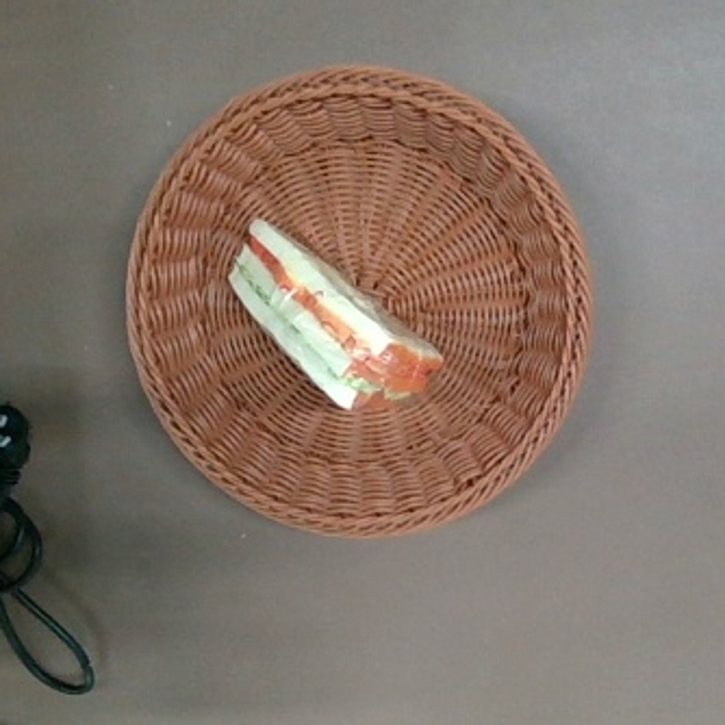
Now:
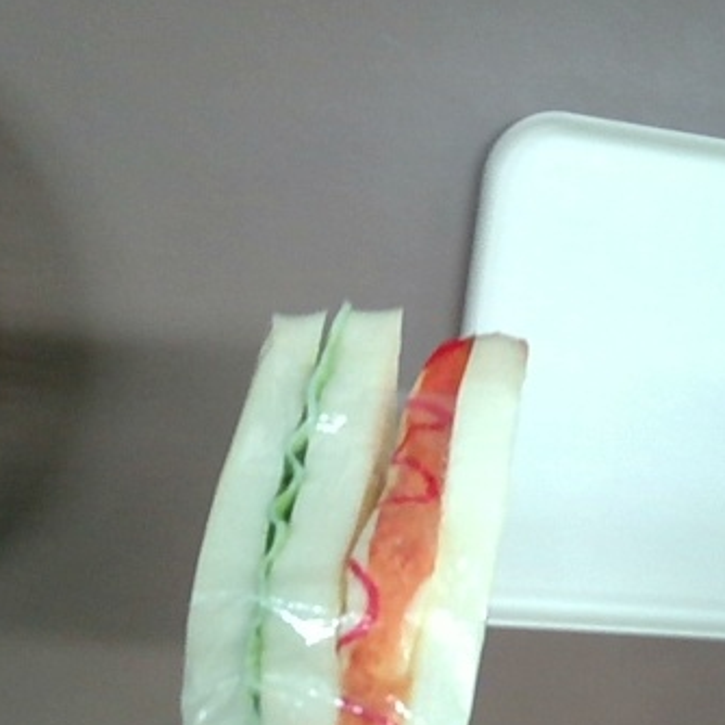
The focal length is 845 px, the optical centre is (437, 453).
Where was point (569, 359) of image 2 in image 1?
out of view
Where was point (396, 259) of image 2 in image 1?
out of view
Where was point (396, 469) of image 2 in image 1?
out of view
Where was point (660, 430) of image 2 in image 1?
out of view
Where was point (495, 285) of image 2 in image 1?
out of view
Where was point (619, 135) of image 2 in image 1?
out of view
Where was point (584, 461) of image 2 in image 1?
out of view
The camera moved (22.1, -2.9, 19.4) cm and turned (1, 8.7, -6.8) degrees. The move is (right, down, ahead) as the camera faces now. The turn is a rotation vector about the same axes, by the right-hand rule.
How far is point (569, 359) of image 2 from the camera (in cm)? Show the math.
In image 1: out of view, so can't triangulate
Depth ~ 43.7 cm
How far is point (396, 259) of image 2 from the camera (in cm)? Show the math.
In image 1: out of view, so can't triangulate
Depth ~ 41.6 cm
